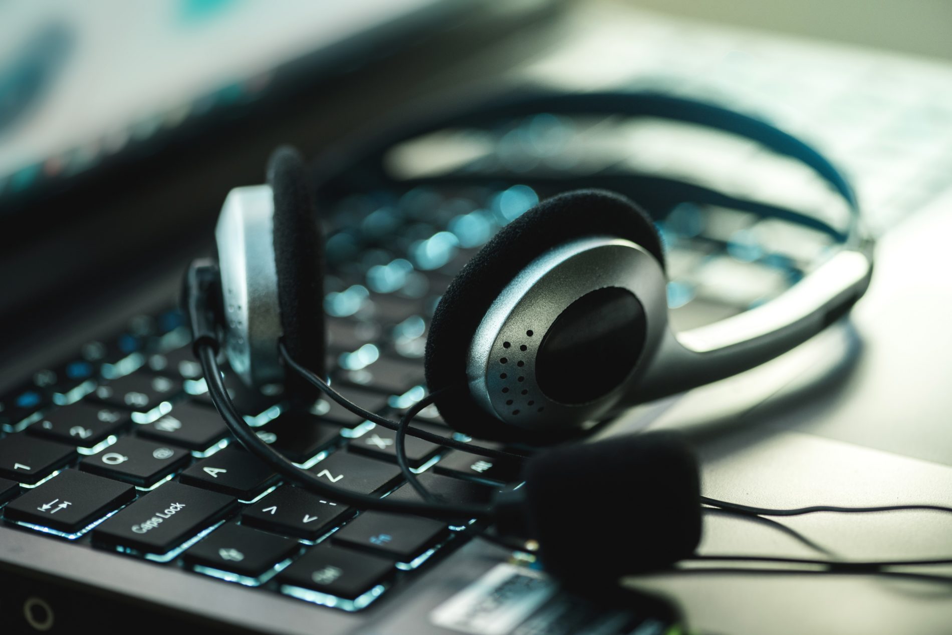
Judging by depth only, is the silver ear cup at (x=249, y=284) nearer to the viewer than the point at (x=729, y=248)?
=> yes
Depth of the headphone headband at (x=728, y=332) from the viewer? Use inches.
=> 14.3 inches
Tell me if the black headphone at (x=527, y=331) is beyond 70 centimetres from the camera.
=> no
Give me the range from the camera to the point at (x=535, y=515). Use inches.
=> 11.6 inches
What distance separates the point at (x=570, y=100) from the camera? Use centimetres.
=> 50.4 centimetres
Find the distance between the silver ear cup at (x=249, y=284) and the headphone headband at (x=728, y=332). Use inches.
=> 4.3 inches
